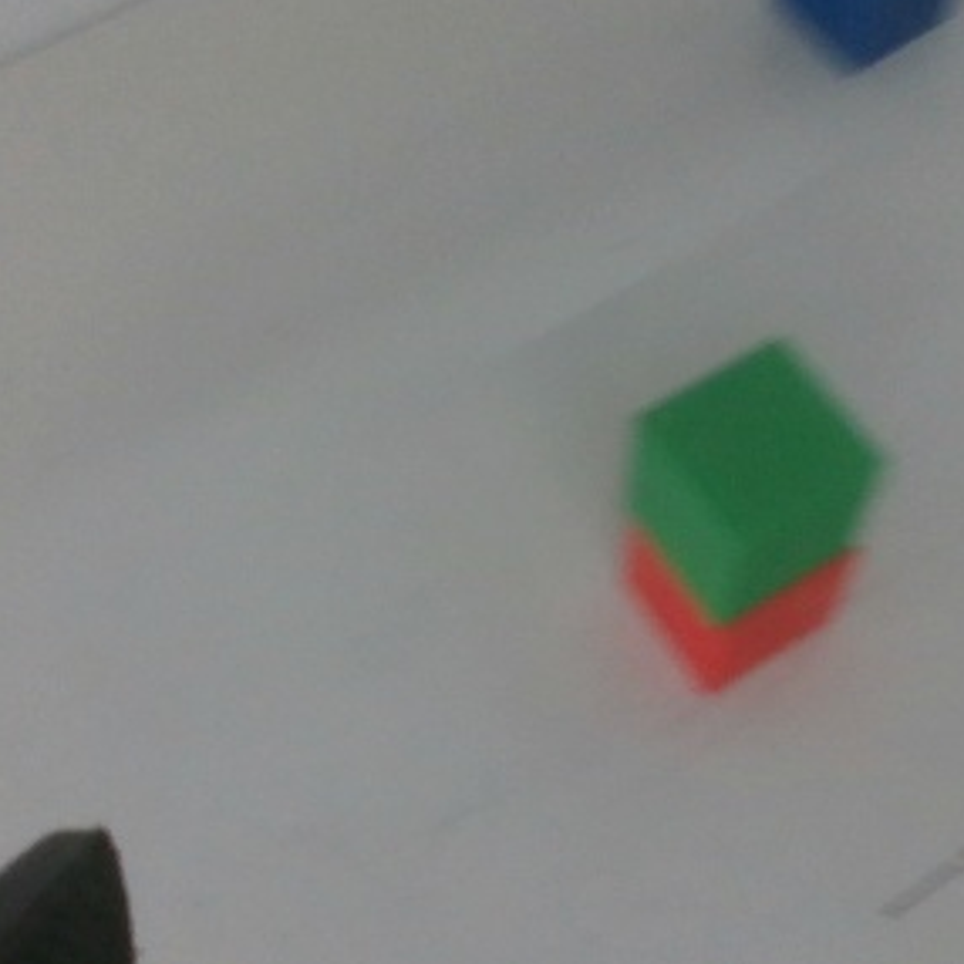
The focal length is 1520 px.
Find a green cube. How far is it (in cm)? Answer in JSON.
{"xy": [756, 463], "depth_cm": 40.6}
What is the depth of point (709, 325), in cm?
55.4
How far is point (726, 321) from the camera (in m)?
0.554
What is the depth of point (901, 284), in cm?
55.7
